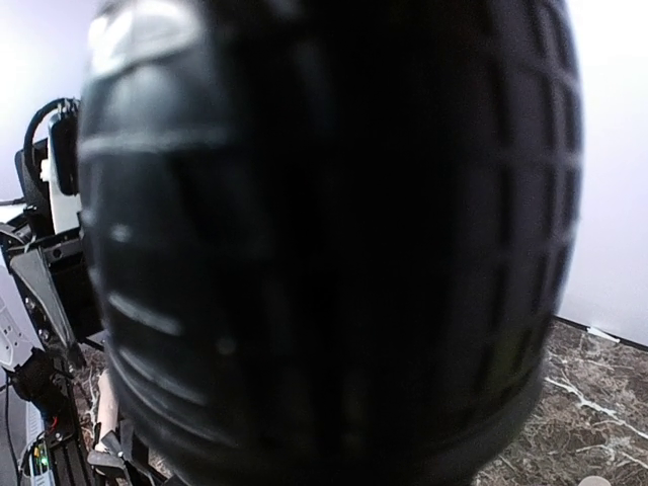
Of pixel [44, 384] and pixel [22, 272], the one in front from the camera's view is pixel [22, 272].
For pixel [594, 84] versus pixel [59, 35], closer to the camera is pixel [594, 84].
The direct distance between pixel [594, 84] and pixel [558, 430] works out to 45.9 centimetres.
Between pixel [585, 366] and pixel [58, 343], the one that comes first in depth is pixel [58, 343].
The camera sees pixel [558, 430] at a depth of 32.1 centimetres.
